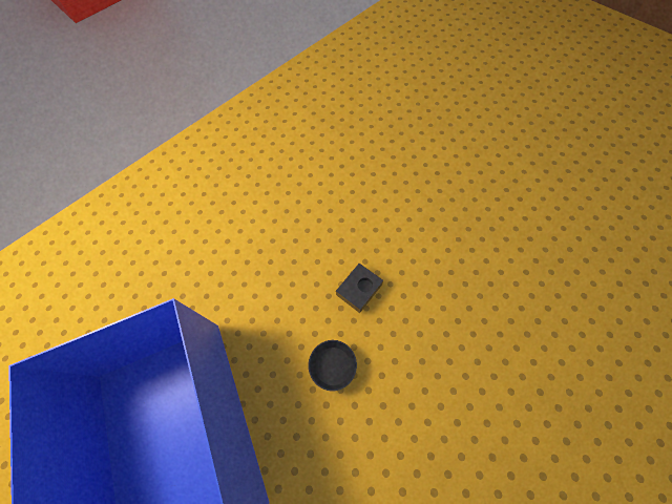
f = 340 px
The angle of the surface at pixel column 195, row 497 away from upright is 90°.
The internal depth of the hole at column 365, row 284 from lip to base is 1 centimetre.
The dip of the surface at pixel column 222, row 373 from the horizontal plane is 90°.
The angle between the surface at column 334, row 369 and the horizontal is 0°.
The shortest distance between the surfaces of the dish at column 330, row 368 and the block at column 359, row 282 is 5 centimetres.
